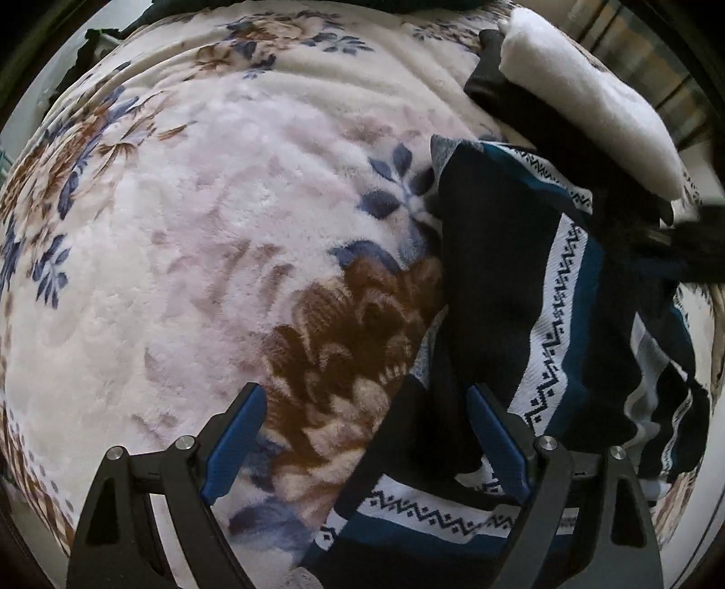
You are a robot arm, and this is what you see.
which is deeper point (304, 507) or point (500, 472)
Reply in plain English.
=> The farther one is point (304, 507).
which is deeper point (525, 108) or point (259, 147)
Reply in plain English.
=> The farther one is point (525, 108).
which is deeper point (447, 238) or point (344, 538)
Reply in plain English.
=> The farther one is point (447, 238).
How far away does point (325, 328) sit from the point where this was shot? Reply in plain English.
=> Roughly 13.1 cm.
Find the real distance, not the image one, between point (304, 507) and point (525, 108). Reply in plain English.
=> Somewhere around 35.1 cm.
